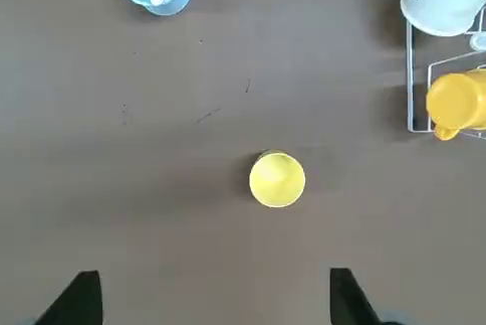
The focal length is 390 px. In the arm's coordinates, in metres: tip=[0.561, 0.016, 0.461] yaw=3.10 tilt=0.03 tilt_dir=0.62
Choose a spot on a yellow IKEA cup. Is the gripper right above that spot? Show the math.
Yellow IKEA cup: at (276, 179)
Going straight down, the gripper lands at: (242, 130)
Gap right in the picture ≈ 0.048 m
Gap up in the picture ≈ -0.059 m
Picture right, in the arm's axes = (cos(yaw), sin(yaw)) = (cos(3.10), sin(3.10)) = (-0.999, 0.042)
Picture up, in the arm's axes = (-sin(yaw), cos(yaw)) = (-0.042, -0.999)
Move = gap right × picture right + gap up × picture up = 0.048 × (-0.999, 0.042) + (-0.059) × (-0.042, -0.999) = (-0.045, 0.061) m
Goal = tip + move = (0.561, 0.016) + (-0.045, 0.061) = (0.516, 0.077) m
Distance to move = √((-0.045)² + 0.061²) = 0.076 m
Lined up (within 0.02 m)? 0.076 ≥ 0.02, so no
